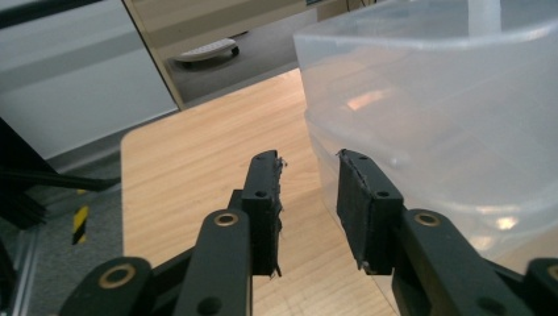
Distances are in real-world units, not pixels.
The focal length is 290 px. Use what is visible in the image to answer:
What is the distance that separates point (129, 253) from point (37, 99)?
127.0 centimetres

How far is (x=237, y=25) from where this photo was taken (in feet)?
4.54

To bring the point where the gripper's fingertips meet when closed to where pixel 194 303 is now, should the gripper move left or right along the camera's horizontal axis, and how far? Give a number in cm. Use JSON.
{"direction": "left", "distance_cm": 2.4}

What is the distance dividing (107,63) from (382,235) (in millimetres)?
1441

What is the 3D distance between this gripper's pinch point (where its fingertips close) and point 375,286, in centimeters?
19.5

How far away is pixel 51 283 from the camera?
986mm

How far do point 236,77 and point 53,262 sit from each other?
1262mm

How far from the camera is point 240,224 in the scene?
0.07m

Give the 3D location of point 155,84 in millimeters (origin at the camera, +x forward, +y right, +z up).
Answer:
(1360, -590, 346)

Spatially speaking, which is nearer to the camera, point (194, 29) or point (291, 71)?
point (291, 71)

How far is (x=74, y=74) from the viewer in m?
1.20

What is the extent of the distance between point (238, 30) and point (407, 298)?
4.945 feet

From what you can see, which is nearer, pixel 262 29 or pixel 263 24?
pixel 263 24

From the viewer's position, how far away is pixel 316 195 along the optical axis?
0.34 metres

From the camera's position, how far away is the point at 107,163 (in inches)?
54.63

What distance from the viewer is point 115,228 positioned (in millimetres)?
1104

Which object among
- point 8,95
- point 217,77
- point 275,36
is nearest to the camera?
point 8,95

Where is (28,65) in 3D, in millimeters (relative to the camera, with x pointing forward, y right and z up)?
(1114, -987, 363)

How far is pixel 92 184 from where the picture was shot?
1.22 metres

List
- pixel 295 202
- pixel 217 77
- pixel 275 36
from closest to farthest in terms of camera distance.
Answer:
pixel 295 202
pixel 217 77
pixel 275 36

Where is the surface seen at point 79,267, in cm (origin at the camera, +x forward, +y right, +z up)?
(101.0, -71.2, -39.4)

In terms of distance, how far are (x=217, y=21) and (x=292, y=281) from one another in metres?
1.34

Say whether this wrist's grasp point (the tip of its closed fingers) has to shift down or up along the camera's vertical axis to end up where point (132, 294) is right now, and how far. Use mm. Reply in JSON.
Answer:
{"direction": "down", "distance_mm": 18}

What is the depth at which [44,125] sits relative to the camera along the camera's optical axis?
1.27 metres

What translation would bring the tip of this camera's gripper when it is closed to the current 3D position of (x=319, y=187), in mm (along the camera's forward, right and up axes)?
(228, 38, -28)

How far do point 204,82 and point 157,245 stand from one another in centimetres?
158.2
